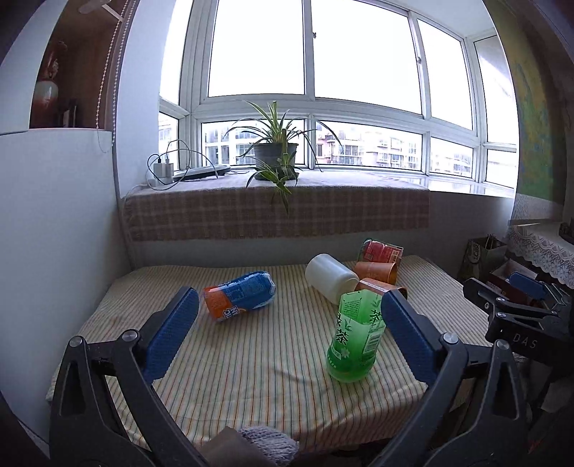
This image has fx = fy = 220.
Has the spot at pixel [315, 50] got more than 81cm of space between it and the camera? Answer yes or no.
yes
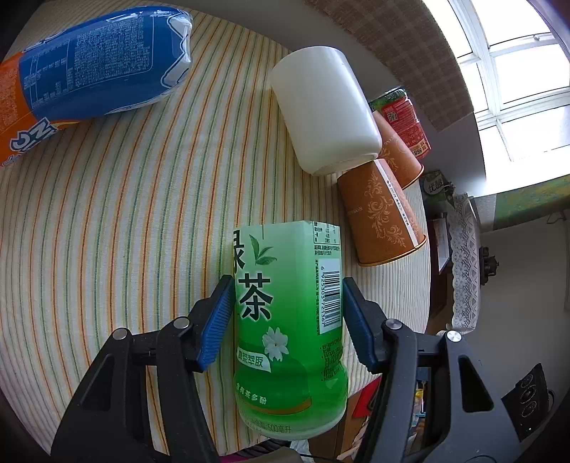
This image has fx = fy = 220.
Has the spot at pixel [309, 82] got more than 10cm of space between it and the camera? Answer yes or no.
yes
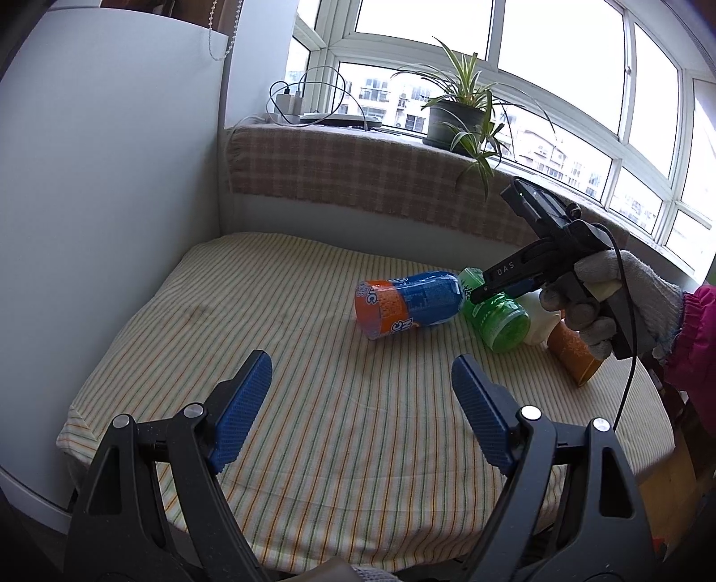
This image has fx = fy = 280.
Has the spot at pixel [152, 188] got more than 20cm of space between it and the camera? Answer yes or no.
yes
